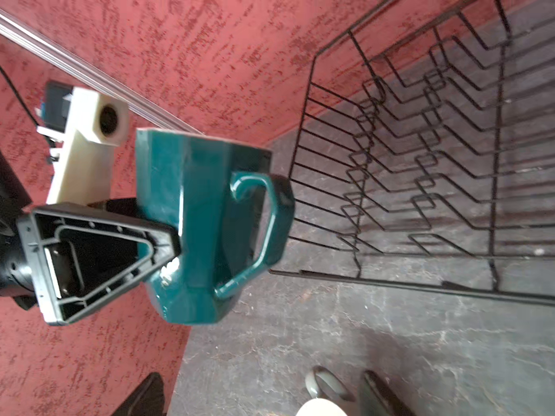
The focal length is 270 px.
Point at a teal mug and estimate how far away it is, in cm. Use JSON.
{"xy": [203, 179], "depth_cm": 14.3}
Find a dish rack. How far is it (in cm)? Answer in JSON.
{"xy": [465, 174], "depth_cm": 30.0}
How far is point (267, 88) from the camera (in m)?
0.574
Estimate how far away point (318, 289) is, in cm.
42.3
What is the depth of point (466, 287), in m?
0.259
